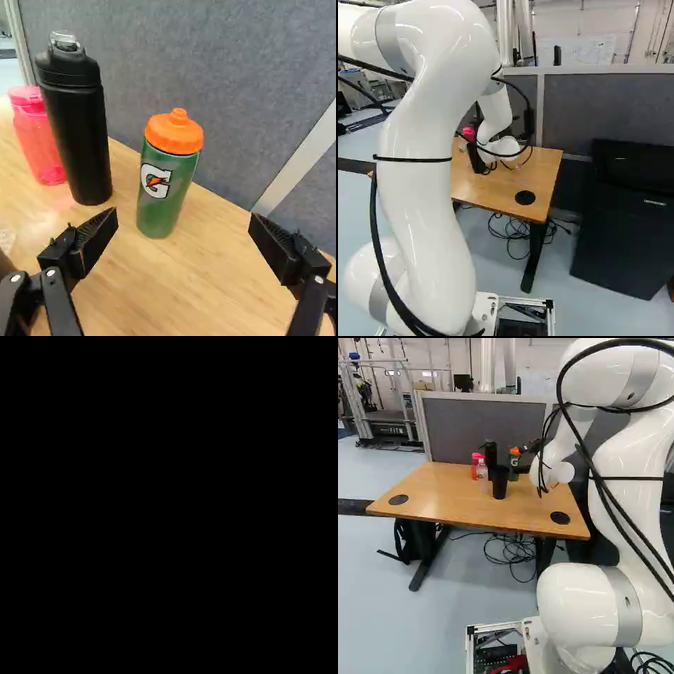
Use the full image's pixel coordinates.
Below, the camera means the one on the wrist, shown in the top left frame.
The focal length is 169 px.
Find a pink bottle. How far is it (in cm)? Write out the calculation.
Pixel: (38, 138)
Edges: (20, 86), (50, 185)
Size in pixels = √((50 − 20)² + (185 − 86)²) = 103 px
True size ≈ 17.4 cm
Distance from the camera = focal length × true size / size in pixels = 169 × 17.4 / 103 = 28.5 cm
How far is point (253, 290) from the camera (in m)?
0.27
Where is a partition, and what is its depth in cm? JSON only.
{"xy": [218, 85], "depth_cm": 32.7}
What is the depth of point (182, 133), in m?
0.18
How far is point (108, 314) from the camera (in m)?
0.21
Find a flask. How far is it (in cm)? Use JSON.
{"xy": [78, 135], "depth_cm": 22.9}
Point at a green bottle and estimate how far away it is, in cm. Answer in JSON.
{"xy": [167, 185], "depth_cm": 21.2}
